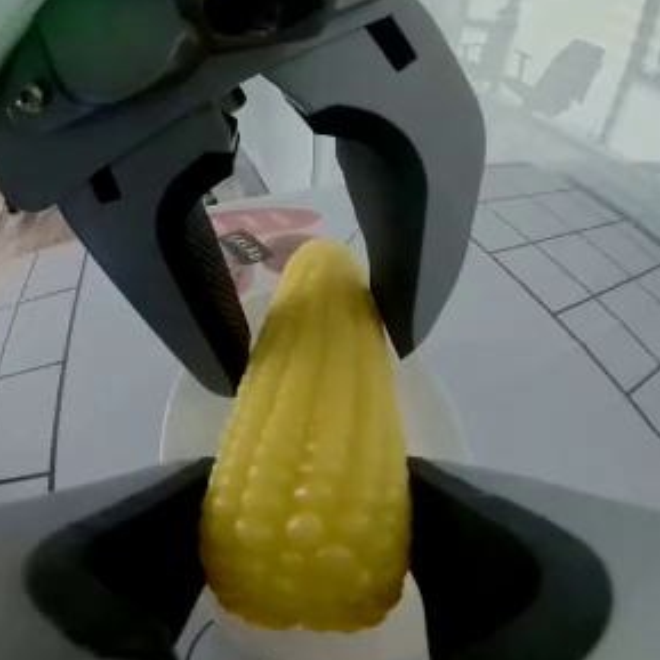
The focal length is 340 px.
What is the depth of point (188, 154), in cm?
8.6
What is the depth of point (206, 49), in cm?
6.7
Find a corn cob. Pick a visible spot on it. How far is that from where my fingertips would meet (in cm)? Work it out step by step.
Where the fingertips would meet: pixel (292, 455), depth ≈ 10.7 cm
Corn cob: pixel (304, 510), depth ≈ 4.9 cm
Forward = object depth − fingertip depth = 4.9 − 10.7 = -5.8 cm
Right of the fingertips ≈ 0.6 cm
Down from the fingertips ≈ -1.9 cm
Straight-line distance = √(forward² + right² + down²) = √((-5.8)² + 0.6² + (-1.9)²) = 6.1 cm
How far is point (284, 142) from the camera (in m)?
1.362
